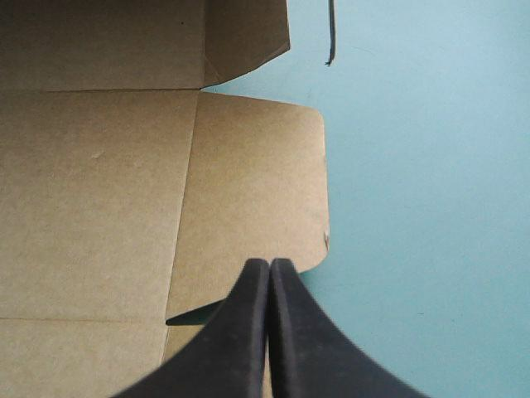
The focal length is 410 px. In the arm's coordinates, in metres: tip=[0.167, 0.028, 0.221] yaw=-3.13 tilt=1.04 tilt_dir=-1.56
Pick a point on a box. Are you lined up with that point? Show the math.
Box: at (144, 182)
Going straight down, the gripper lands at: (260, 395)
Error right in the image ≈ -0.091 m
Error up in the image ≈ 0.142 m
Image right, in the arm's axes = (cos(yaw), sin(yaw)) = (cos(-3.13), sin(-3.13)) = (-1.000, -0.012)
Image up, in the arm's axes = (-sin(yaw), cos(yaw)) = (0.012, -1.000)
Move = error right × image right + error up × image up = -0.091 × (-1.000, -0.012) + 0.142 × (0.012, -1.000) = (0.093, -0.141) m
Goal = tip + move = (0.167, 0.028) + (0.093, -0.141) = (0.260, -0.113) m
Length of the move = √(0.093² + (-0.141)²) = 0.169 m
Lined up (within 0.02 m)? 0.169 ≥ 0.02, so no
